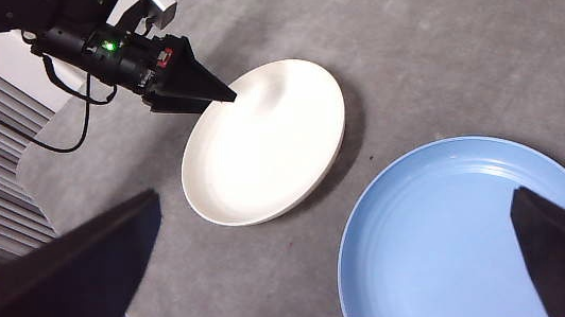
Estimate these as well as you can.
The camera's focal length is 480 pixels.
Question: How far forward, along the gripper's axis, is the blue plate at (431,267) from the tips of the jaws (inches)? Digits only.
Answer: 7.7

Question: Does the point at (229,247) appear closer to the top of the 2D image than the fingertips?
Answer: no

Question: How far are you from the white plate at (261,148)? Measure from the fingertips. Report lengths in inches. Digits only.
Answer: 16.2

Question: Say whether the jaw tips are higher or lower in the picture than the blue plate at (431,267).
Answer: higher

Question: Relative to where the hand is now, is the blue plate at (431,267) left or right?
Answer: right

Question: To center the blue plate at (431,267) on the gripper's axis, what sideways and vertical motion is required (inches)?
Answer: right: 2.9; down: 7.7

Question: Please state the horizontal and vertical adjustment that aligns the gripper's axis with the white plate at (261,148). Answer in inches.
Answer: left: 3.2; down: 7.1

